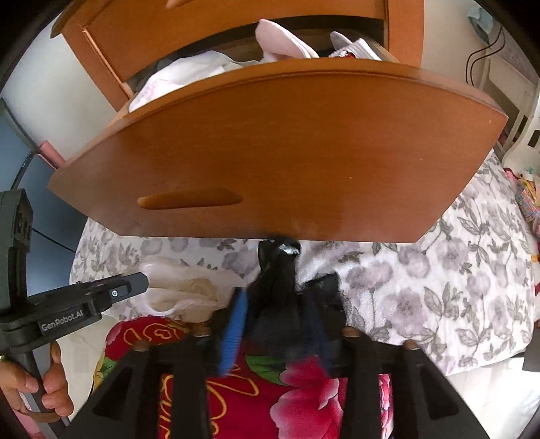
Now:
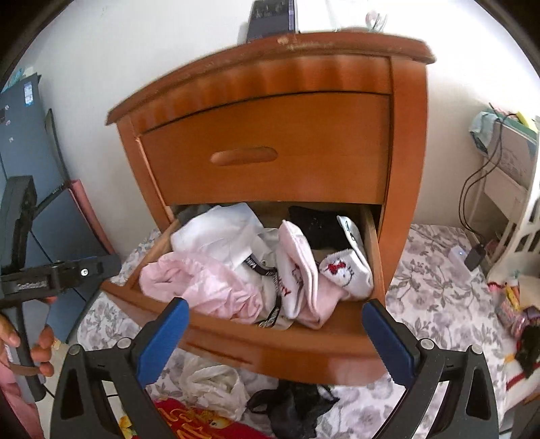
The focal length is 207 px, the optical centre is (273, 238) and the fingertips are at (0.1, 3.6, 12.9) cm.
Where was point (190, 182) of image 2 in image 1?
[144, 40]
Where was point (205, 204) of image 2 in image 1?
[164, 58]
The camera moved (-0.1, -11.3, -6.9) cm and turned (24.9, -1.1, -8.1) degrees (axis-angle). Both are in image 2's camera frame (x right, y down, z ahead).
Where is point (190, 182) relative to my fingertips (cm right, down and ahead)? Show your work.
Match in image 1: (144, 40)
Lens distortion: too large to triangulate
Depth ≈ 31.1 cm
Right of the camera ≈ -13.6 cm
Down from the camera ≈ -9.1 cm
From the fingertips = (right, down, depth) − fingertips = (-13.6, -9.1, 31.1) − (0.1, 3.6, 12.9) = (-13.7, -12.7, 18.2) cm
Between the fingers? no
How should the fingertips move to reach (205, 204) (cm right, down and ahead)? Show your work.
Match in image 1: (164, 58)
Lens distortion: too large to triangulate
Depth ≈ 34.7 cm
Right of the camera ≈ -12.0 cm
Down from the camera ≈ -5.8 cm
From the fingertips = (right, down, depth) − fingertips = (-12.0, -5.8, 34.7) − (0.1, 3.6, 12.9) = (-12.1, -9.4, 21.8) cm
Between the fingers? no
